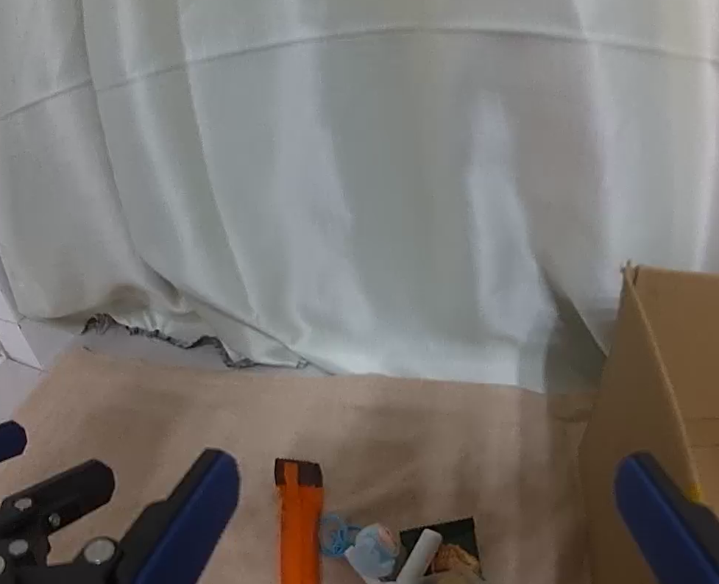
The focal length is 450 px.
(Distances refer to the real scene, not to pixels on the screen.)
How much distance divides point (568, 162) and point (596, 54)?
2.94 inches

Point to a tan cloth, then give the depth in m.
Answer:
(426, 421), 0.357 m

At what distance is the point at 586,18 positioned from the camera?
0.630 ft

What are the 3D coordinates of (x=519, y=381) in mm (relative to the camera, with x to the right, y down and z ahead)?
(145, 81, 386)

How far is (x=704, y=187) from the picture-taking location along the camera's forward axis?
0.807ft

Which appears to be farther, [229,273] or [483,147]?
[229,273]

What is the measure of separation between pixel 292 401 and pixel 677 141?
0.376 meters

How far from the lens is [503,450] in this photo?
0.320 meters

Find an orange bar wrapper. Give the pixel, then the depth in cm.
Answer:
[301,560], 24.8 cm

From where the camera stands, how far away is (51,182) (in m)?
0.335

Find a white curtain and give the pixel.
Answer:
(426,119)

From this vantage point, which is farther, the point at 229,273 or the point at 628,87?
the point at 229,273

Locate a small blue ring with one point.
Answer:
(338,535)

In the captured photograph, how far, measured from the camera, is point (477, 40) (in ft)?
0.724

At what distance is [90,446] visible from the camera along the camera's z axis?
373 mm

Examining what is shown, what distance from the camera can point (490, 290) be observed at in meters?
0.368

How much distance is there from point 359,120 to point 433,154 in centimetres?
6.1

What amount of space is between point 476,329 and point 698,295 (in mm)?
215

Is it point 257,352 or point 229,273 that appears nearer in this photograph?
point 229,273

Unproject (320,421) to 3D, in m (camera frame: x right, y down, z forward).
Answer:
(-0.035, 0.110, 0.373)

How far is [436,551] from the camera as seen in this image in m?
0.238
